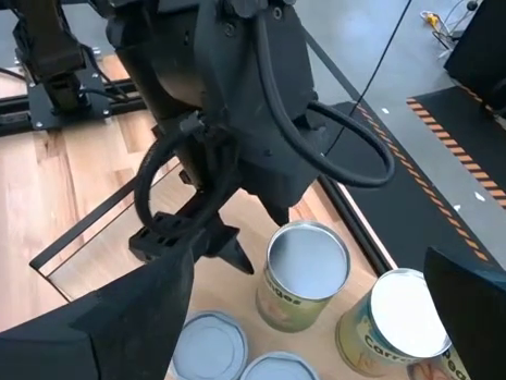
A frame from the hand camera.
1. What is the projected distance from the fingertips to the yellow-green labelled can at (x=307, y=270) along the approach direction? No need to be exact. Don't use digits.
fourteen centimetres
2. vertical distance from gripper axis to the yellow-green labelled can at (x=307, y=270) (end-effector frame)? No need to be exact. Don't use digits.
down: ten centimetres
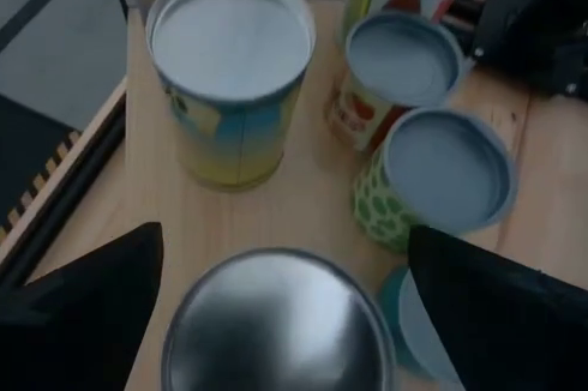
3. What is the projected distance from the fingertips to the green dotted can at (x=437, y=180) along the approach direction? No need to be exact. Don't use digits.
eight centimetres
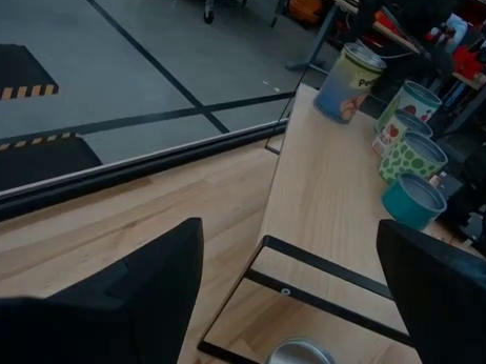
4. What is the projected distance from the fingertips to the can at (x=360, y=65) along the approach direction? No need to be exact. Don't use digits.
forty centimetres
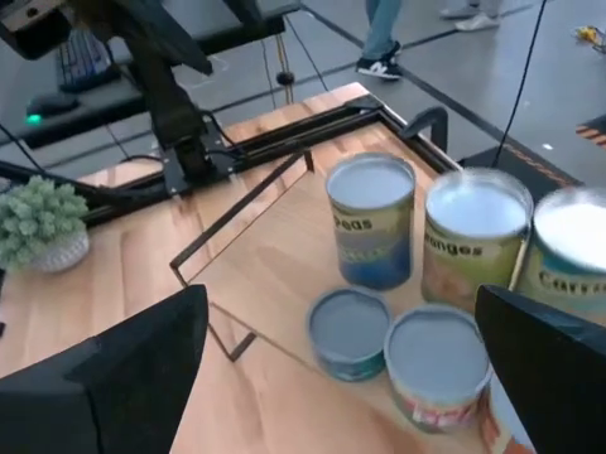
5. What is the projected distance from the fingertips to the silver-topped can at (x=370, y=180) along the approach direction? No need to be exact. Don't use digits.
twenty-one centimetres
